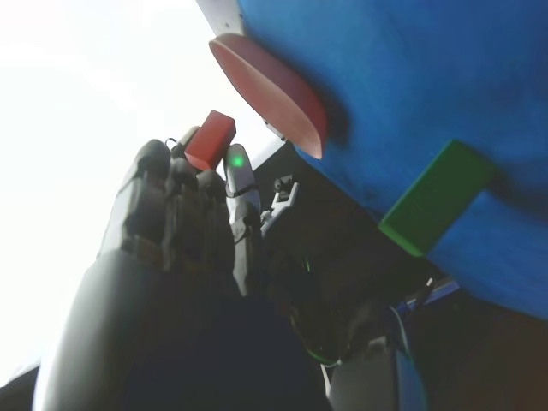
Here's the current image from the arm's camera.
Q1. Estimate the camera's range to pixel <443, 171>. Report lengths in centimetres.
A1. 13.9 centimetres

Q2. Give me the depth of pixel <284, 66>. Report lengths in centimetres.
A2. 20.5 centimetres

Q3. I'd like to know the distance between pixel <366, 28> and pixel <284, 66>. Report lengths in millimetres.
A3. 99 millimetres

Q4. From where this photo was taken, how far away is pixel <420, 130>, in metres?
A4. 0.157 metres

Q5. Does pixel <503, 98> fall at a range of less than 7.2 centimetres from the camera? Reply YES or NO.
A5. NO

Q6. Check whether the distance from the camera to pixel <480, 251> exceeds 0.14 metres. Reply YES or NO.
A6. YES

